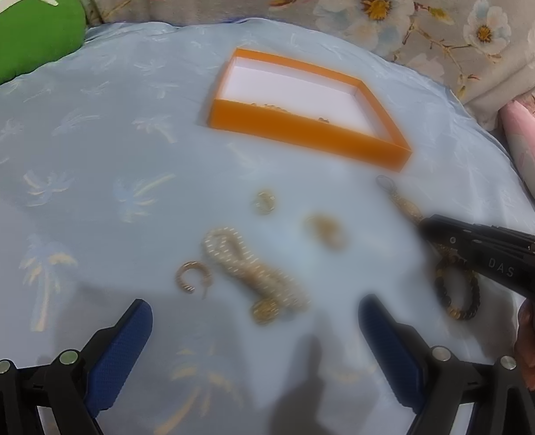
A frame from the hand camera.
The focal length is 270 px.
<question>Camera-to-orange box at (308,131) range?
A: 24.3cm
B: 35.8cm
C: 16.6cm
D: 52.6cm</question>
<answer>A</answer>
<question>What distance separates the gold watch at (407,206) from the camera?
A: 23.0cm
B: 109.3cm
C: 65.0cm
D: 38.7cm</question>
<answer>A</answer>
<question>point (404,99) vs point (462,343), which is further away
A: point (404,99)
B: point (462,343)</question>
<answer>A</answer>
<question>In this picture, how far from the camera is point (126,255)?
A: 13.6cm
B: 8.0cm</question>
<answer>A</answer>
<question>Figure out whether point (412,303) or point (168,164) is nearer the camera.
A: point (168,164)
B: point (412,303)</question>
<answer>B</answer>
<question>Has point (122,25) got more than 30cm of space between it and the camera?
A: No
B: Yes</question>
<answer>B</answer>
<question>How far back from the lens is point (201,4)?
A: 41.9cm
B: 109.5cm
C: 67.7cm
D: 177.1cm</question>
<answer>A</answer>
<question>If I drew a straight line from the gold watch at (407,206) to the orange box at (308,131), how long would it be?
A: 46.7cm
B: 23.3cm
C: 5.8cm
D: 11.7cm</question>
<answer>D</answer>
